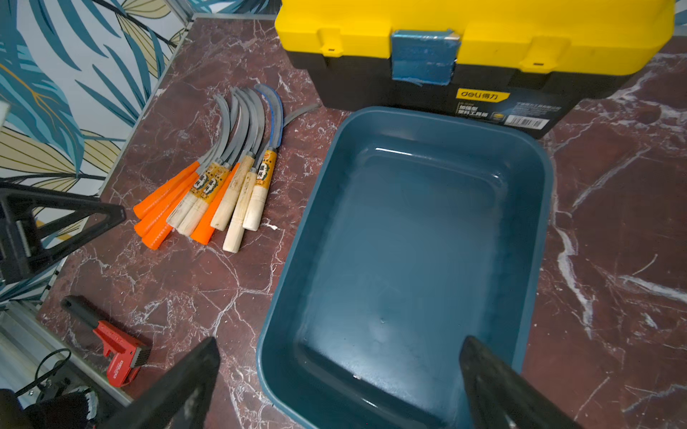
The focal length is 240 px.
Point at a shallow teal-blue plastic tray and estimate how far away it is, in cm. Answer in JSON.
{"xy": [411, 269], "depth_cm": 32.2}
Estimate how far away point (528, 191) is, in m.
0.272
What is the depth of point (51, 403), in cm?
33.8
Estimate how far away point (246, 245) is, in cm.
39.8
